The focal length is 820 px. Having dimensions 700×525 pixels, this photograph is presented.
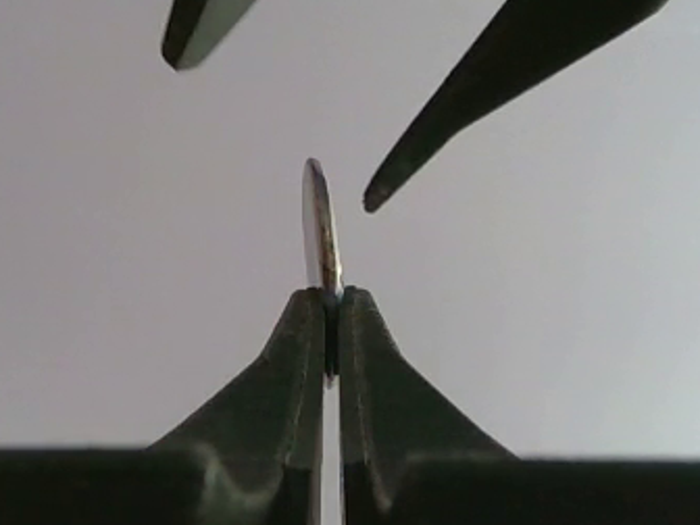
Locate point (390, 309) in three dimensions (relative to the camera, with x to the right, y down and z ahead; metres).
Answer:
(0.038, 0.043, 0.779)

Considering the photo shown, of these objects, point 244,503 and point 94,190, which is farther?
point 94,190

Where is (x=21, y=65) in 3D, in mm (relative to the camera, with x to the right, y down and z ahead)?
(-262, -157, 638)

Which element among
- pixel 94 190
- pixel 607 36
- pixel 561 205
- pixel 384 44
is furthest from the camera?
pixel 561 205

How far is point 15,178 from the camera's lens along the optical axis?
0.654 m

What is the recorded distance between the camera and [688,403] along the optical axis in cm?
92.6

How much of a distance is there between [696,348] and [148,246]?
0.602m

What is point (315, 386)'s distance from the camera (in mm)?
99

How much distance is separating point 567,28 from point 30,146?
58.6 centimetres

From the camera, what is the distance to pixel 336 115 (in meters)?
0.738

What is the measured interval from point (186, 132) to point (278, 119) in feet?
0.269

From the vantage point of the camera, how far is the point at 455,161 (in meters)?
0.764

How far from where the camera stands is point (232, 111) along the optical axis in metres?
0.705

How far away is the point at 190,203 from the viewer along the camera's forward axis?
27.91 inches

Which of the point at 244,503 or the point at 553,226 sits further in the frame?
the point at 553,226

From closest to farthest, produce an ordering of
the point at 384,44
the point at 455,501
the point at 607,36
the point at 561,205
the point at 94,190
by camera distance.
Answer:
the point at 455,501 < the point at 607,36 < the point at 94,190 < the point at 384,44 < the point at 561,205

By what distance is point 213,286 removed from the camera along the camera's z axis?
732 mm

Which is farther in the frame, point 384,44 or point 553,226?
point 553,226

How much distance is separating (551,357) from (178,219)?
40.5 cm

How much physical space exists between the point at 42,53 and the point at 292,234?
10.36 inches

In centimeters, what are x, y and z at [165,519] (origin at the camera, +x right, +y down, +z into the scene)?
(-0.7, 1.0, 3.4)

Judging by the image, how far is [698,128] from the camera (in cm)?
84.6

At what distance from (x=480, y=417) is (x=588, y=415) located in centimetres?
13.0
